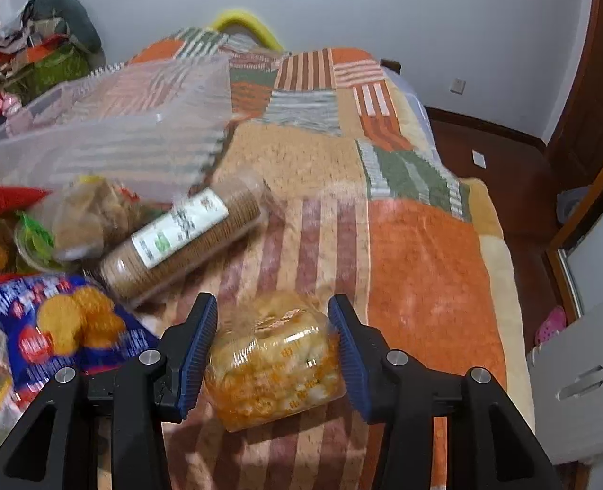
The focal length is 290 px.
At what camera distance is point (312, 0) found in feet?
3.504

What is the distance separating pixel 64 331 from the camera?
87 millimetres

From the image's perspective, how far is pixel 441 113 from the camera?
4.977ft

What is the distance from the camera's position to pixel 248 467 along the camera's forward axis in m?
0.104

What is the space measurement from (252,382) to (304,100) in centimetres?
50.1

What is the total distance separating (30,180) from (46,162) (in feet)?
0.170

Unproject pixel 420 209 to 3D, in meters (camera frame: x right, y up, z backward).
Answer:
(0.086, 0.024, -0.197)

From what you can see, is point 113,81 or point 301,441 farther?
point 113,81

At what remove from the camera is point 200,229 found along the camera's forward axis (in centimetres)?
16.3

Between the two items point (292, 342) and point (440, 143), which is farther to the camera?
point (440, 143)

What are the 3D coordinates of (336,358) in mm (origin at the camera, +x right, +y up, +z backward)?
(13, -40, -97)

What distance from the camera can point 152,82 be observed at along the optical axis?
0.834 ft

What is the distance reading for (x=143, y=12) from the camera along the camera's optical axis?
1.031m

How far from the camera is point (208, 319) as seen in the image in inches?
3.86

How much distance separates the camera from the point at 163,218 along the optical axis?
0.165 metres

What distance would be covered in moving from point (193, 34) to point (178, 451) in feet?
3.061

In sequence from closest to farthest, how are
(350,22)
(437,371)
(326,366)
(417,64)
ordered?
(437,371), (326,366), (350,22), (417,64)

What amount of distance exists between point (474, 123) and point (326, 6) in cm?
114.3

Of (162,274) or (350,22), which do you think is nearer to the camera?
(162,274)

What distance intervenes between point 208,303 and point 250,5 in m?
1.576

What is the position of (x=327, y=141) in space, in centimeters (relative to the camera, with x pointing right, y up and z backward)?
(2.5, 9.3, -25.5)

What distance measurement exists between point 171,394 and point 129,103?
1.101ft

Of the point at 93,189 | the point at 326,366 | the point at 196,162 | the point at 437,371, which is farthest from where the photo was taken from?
the point at 196,162
